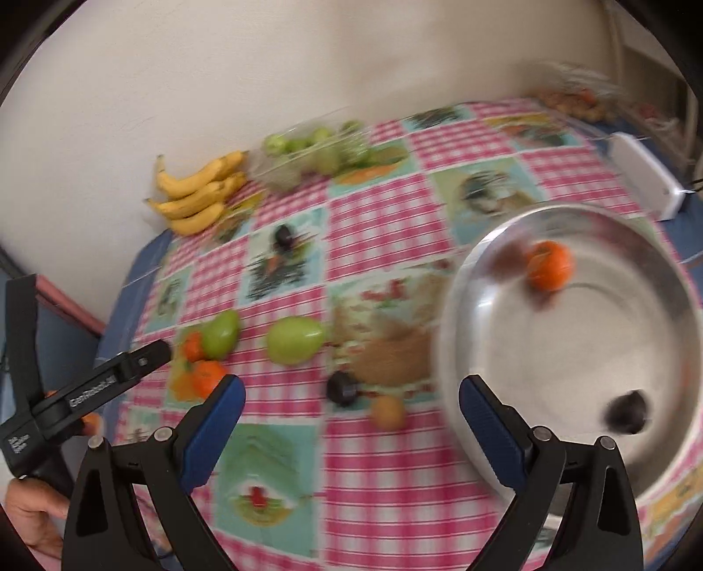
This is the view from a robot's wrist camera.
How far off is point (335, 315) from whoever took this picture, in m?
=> 0.239
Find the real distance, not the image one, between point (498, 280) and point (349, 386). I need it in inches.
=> 5.4
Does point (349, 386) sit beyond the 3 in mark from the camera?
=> yes
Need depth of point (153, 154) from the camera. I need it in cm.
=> 41.6
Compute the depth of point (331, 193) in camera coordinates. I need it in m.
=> 0.332
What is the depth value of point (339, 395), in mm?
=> 182
